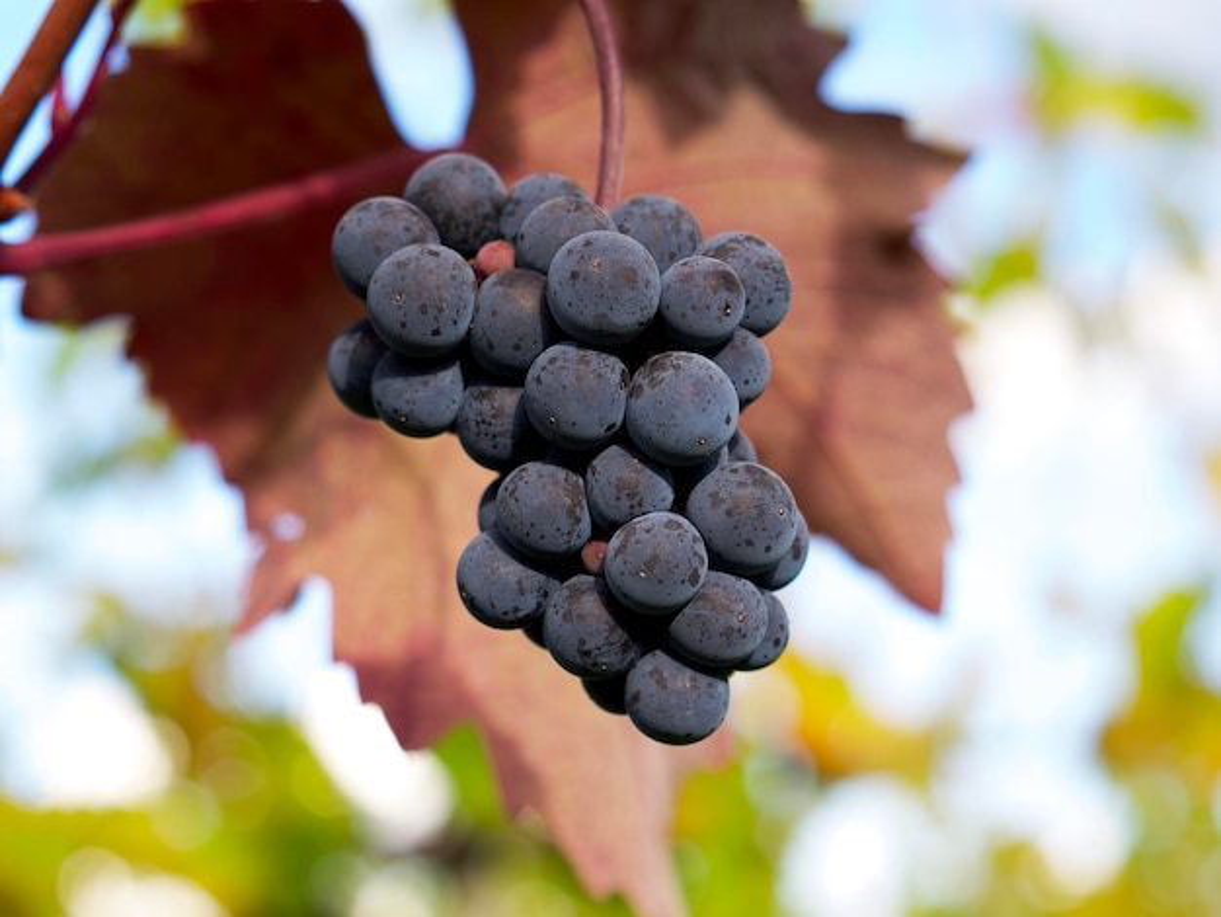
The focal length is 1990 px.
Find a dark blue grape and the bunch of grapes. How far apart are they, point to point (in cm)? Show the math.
Dark blue grape: at (422, 301), depth ~ 25.7 cm
Bunch of grapes: at (586, 422), depth ~ 24.8 cm
Offset across the image ~ 2.6 cm
Depth offset = 25.7 - 24.8 = 0.9 cm
Straight-line distance = sqrt(offset across the image**2 + depth offset**2) = sqrt(2.6**2 + 0.9**2) = 2.8 cm
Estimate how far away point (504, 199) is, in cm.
28.2
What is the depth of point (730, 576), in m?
0.252
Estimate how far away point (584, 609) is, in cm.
25.0
